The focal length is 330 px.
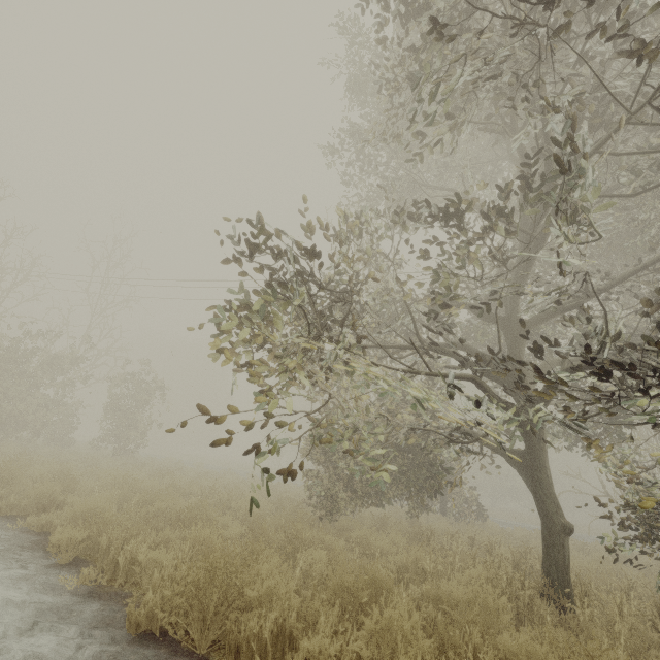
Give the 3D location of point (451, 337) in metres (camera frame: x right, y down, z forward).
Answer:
(4.08, 0.26, 11.12)

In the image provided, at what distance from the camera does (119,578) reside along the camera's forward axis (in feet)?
13.6

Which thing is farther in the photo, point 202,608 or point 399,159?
point 399,159

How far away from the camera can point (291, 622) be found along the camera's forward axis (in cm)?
328

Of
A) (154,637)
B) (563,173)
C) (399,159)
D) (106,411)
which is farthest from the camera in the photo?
(106,411)

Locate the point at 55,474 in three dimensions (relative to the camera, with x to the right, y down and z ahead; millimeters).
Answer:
(-7268, 3832, 8727)

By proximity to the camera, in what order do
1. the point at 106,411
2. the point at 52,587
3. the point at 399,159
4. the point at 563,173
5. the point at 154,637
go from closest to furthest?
the point at 563,173 → the point at 154,637 → the point at 52,587 → the point at 399,159 → the point at 106,411

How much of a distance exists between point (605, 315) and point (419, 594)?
15.7 ft

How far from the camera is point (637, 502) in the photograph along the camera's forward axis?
5559mm

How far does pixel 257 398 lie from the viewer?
3650 mm

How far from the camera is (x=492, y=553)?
23.7 feet

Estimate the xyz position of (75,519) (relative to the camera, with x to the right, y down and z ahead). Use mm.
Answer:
(-4486, 3340, 5824)

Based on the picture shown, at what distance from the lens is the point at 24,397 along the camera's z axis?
14.8m

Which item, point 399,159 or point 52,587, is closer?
point 52,587

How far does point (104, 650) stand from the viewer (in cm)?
304

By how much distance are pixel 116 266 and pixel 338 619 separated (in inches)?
1040

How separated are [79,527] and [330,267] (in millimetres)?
5712

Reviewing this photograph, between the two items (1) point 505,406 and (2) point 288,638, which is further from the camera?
(1) point 505,406

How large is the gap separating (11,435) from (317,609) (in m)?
18.2

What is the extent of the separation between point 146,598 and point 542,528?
6.08 metres
